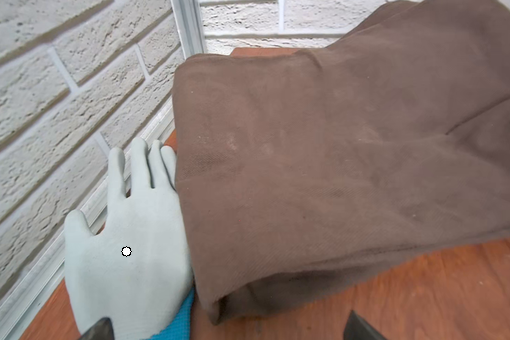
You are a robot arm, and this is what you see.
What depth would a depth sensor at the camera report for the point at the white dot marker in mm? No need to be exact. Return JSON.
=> {"value_mm": 169}
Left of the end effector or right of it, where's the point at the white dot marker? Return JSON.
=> {"value": "left"}
